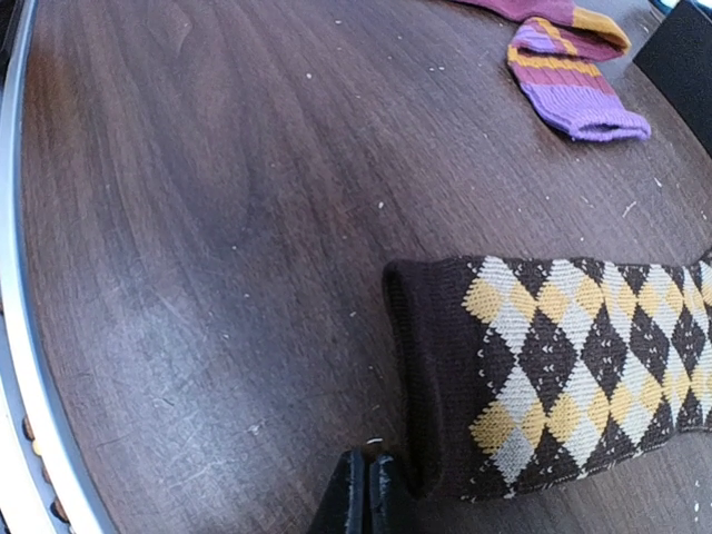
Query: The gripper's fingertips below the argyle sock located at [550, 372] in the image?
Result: Yes.
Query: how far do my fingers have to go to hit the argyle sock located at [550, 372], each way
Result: Roughly 5.8 centimeters right, 1.3 centimeters up and 2.1 centimeters forward.
